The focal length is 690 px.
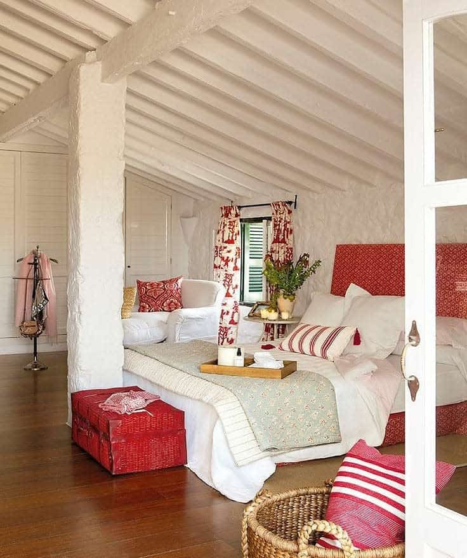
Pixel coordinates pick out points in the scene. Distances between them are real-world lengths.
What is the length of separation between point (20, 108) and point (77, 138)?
222cm

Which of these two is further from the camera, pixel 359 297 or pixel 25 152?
pixel 25 152

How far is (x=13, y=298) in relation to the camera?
28.0 ft

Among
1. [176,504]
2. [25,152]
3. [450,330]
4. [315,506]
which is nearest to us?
[450,330]

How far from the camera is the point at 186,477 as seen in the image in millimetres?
3998

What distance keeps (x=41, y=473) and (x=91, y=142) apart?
89.5 inches

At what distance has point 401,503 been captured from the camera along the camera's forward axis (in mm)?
2498

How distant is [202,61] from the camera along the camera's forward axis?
4.84 metres

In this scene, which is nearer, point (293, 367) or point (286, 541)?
point (286, 541)

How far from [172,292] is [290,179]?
92.3 inches

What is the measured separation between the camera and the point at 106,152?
4941 millimetres

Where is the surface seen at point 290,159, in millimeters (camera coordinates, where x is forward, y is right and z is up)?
(6109, 508, 1054)

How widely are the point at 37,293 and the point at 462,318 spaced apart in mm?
6813

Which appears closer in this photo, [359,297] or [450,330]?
[450,330]

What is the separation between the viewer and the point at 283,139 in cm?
568

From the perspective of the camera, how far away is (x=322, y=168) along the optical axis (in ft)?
20.1

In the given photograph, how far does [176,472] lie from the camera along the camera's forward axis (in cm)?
408

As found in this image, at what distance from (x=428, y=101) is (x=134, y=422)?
258cm

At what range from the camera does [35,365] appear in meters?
7.52

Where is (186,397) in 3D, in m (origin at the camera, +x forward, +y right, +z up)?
(4.25, -0.29, -0.73)

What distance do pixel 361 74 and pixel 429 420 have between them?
2670mm

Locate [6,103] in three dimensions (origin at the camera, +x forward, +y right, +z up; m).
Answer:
(7.19, -2.37, 1.82)

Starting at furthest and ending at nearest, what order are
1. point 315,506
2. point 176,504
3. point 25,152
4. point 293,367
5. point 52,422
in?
point 25,152 > point 52,422 > point 293,367 > point 176,504 > point 315,506
